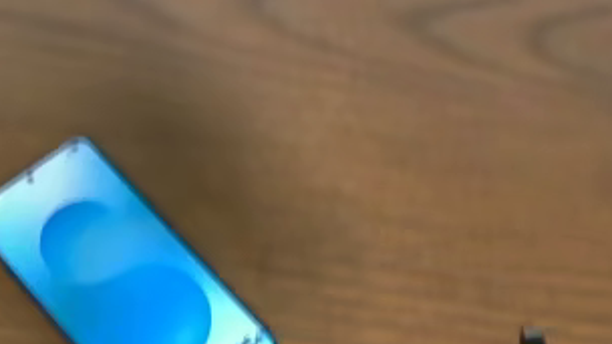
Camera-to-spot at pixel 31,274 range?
approximately 30.9 centimeters
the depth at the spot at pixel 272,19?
approximately 42.9 centimeters
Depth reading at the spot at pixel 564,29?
approximately 49.4 centimeters
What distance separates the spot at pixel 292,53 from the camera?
approximately 42.1 centimeters
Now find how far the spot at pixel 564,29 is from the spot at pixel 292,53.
approximately 21.1 centimeters
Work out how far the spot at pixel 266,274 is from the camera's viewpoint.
approximately 34.9 centimeters
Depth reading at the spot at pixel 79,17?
approximately 39.3 centimeters
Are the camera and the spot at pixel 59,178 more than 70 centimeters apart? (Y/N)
N
